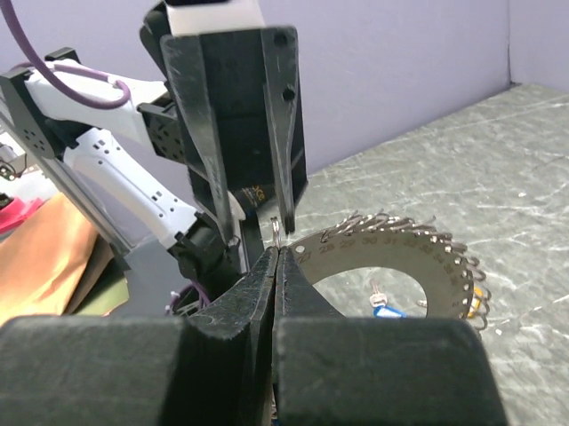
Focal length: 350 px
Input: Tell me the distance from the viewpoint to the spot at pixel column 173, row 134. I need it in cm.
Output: Roughly 33.3 cm.
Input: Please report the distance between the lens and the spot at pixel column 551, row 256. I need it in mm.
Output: I'd say 458 mm.
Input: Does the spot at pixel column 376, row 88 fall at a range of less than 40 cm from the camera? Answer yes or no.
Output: No
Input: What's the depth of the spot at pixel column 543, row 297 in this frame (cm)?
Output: About 42.0 cm from the camera.
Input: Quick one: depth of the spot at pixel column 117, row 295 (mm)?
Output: About 714 mm.
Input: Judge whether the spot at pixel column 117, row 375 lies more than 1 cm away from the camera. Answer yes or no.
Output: Yes
